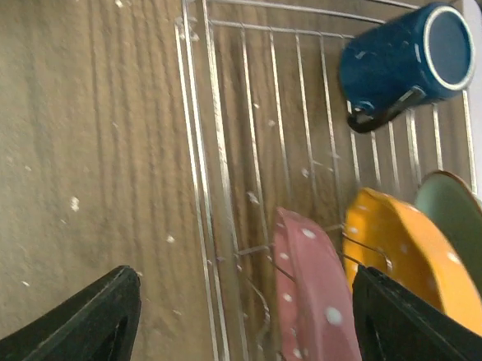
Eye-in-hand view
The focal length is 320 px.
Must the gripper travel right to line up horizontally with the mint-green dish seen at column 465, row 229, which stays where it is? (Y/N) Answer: Y
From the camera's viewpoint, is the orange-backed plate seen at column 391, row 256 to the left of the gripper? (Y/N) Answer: N
